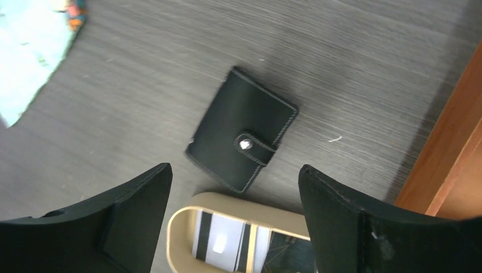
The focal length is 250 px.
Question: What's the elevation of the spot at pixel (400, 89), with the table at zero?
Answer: 0.0 cm

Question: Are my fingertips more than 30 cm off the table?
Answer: no

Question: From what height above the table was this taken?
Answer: 24.0 cm

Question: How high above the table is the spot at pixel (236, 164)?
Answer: 2.2 cm

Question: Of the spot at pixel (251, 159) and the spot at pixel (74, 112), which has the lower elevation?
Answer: the spot at pixel (74, 112)

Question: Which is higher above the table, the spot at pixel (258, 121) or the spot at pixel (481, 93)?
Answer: the spot at pixel (481, 93)

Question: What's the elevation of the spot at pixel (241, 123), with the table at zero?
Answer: 1.9 cm

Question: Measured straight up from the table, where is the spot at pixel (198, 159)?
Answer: 2.1 cm

